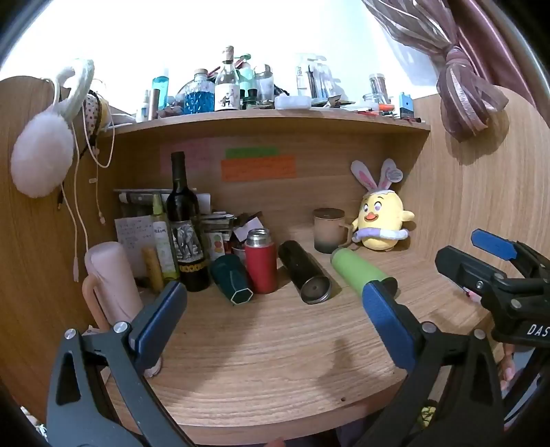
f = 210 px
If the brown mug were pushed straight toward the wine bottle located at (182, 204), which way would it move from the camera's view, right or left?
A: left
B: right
A

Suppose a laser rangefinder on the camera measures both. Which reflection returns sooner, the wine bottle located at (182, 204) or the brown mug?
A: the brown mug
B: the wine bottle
B

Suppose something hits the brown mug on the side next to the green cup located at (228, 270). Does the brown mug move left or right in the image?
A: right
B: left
A

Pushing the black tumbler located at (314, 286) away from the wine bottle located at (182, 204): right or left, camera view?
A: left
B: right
B

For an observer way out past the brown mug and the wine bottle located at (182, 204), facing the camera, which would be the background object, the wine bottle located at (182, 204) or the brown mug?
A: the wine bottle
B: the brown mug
A

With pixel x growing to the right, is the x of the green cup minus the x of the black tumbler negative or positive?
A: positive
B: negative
B

